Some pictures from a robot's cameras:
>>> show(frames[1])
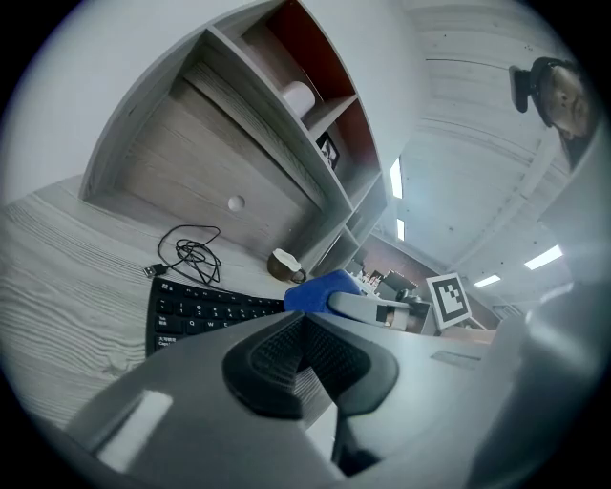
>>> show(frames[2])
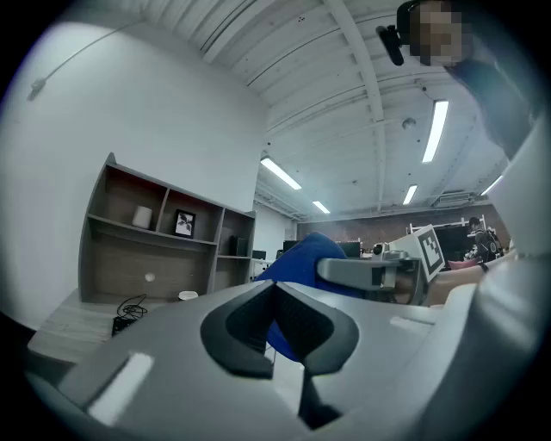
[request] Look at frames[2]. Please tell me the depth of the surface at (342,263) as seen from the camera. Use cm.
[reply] 13.7 cm
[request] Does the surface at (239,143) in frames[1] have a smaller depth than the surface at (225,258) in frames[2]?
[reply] Yes
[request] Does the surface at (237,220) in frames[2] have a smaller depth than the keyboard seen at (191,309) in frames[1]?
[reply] No
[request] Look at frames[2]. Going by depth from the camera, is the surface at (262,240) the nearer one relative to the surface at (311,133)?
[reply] No
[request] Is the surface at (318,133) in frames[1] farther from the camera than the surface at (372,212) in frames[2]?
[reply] No
